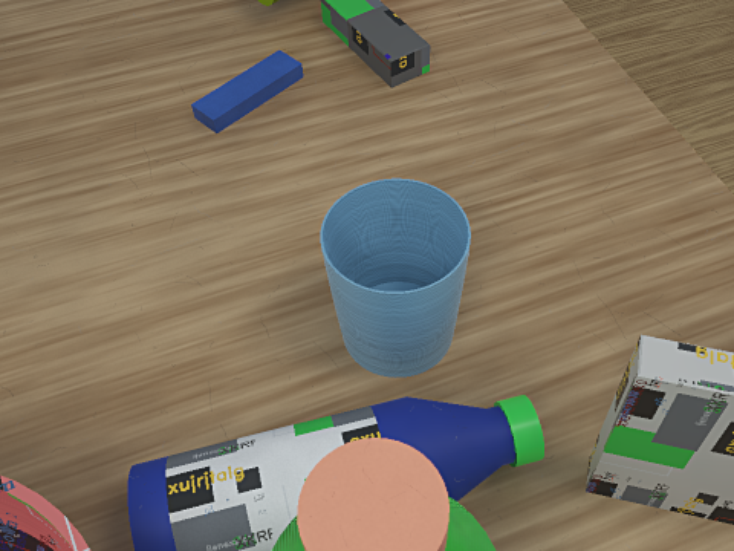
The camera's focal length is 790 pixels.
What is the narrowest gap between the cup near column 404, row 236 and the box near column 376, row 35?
6 inches
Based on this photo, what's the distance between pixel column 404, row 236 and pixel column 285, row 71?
8 inches
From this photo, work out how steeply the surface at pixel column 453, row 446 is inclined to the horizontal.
31°
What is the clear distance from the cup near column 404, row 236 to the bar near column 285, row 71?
6 inches
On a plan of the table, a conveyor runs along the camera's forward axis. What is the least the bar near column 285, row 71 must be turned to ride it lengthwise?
48°
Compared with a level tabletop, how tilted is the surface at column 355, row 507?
0°
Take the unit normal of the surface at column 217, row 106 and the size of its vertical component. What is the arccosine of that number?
1°
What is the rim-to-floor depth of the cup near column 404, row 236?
3 inches
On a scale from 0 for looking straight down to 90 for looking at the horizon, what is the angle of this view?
37°
